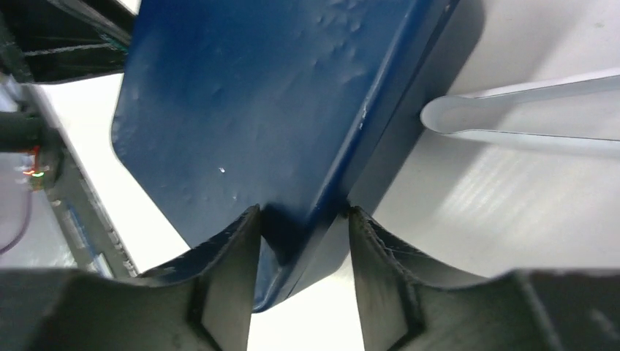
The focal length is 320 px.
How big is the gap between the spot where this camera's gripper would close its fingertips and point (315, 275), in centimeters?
4.0

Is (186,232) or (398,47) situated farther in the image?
(186,232)

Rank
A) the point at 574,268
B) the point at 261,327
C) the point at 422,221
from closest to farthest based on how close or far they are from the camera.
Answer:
the point at 574,268 < the point at 422,221 < the point at 261,327

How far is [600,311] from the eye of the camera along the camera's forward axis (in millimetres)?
31

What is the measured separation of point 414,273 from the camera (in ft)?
0.233

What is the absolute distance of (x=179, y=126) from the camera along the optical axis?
0.589ft

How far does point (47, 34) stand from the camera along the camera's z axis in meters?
0.189

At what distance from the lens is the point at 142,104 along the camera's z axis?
20.2cm

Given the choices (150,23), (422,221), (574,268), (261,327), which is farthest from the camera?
(261,327)

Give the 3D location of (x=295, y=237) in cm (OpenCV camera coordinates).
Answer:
(-0.5, 2.6, 13.3)

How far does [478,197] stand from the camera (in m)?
0.151

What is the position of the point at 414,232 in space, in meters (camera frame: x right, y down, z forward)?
(0.057, 0.030, 0.169)

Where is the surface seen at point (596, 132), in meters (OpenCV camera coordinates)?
(0.116, -0.018, 0.125)

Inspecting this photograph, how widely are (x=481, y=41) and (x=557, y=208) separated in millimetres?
82

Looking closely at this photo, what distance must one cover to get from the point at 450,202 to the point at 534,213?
0.035 m

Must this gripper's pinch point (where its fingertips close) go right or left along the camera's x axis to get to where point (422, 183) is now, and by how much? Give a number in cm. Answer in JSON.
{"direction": "right", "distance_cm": 6.2}

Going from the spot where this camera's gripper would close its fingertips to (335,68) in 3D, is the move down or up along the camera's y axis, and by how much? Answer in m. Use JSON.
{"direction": "up", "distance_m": 0.058}

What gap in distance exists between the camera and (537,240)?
0.454 ft

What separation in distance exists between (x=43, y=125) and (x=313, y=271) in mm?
531

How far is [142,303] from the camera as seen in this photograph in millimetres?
43

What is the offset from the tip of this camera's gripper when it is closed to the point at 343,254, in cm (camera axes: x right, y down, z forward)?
(2.2, 2.9, 3.4)

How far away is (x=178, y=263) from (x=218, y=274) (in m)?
0.016

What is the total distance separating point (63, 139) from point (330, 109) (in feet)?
1.621

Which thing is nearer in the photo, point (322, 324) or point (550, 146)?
point (550, 146)

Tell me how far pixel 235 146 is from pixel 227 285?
90 mm

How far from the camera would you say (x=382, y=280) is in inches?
2.95

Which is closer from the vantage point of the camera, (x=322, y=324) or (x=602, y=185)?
(x=602, y=185)
